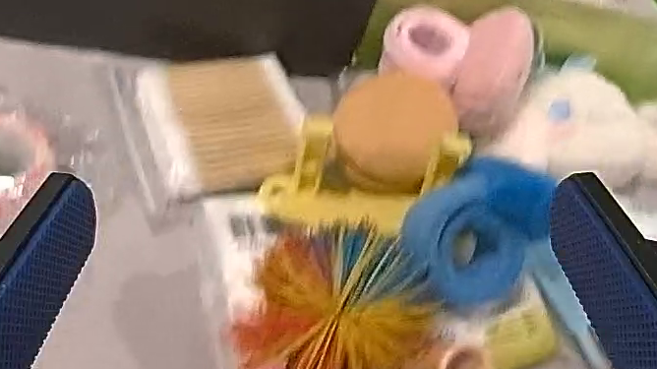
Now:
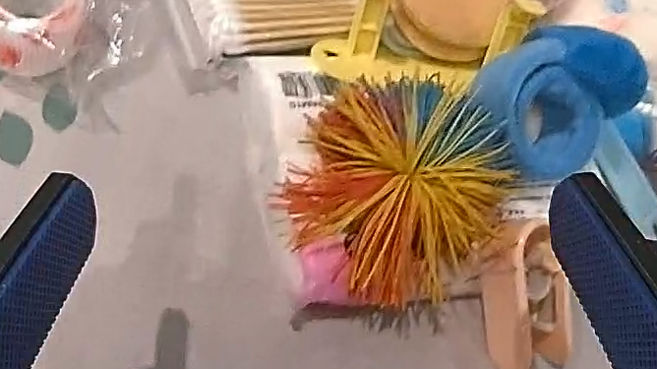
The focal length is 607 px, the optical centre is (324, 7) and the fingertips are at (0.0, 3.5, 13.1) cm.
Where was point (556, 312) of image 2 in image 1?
out of view
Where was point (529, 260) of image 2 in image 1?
out of view
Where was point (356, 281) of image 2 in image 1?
out of view
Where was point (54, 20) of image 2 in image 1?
[28, 178]
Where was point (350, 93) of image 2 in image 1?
[285, 242]
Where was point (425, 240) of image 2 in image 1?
out of view
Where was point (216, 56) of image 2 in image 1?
[174, 199]
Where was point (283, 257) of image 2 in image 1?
out of view
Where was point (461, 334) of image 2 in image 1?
out of view
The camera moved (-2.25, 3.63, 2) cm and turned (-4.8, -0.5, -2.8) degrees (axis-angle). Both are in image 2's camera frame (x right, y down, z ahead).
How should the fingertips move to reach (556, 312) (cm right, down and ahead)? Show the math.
Match in image 1: out of view, so can't triangulate
Depth by eye: about 16.2 cm
Right of the camera: about 7.3 cm
Down from the camera: about 9.5 cm
Offset = (right, down, depth) - fingertips = (7.3, 9.5, 16.2) - (0.0, 3.5, 13.1) = (7.3, 6.0, 3.1) cm
Would the fingertips close on that exact spot? no
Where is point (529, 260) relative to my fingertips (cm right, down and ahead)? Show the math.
Match in image 1: out of view, so can't triangulate
Depth by eye: about 16.4 cm
Right of the camera: about 6.2 cm
Down from the camera: about 7.6 cm
Offset = (right, down, depth) - fingertips = (6.2, 7.6, 16.4) - (0.0, 3.5, 13.1) = (6.2, 4.1, 3.3) cm
Would the fingertips close on that exact spot? no
